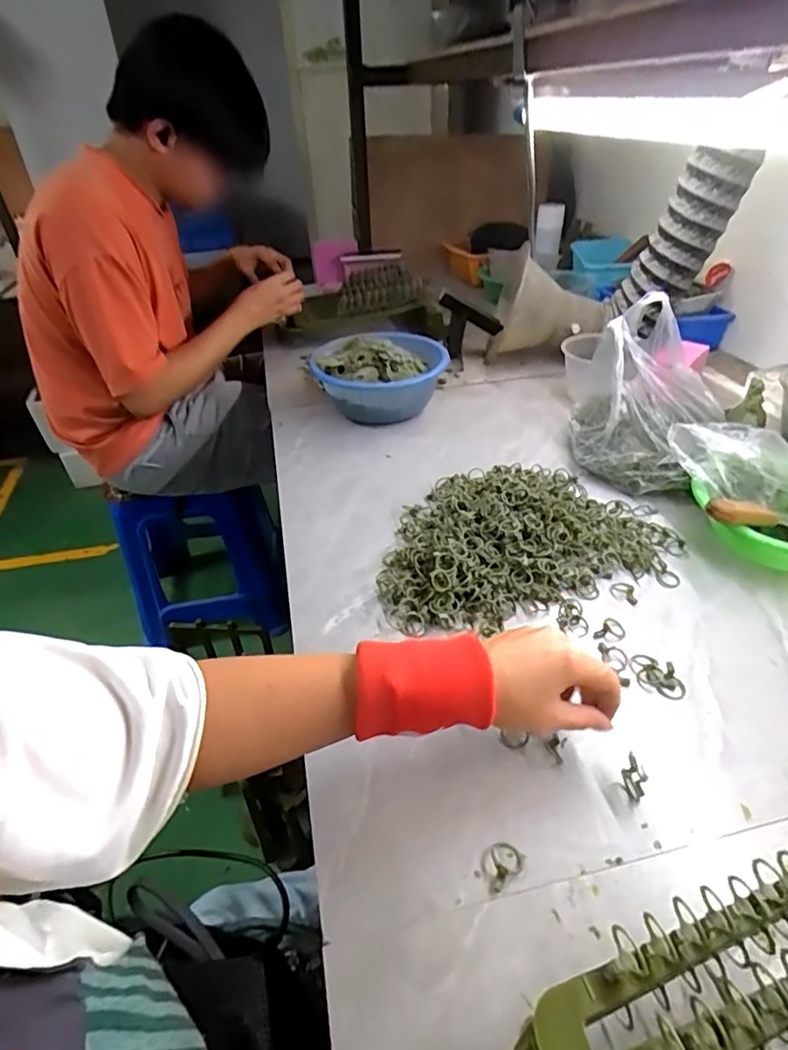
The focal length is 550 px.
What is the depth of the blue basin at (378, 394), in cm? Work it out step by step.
Endpoints: (311, 374), (449, 355)
True size ≈ 23.9 cm
Size in pixels = √((449 − 311)² + (374 − 355)²) = 139 px
Distance from the camera = focal length × true size ÷ size in pixels = 550 × 23.9 ÷ 139 = 94.6 cm
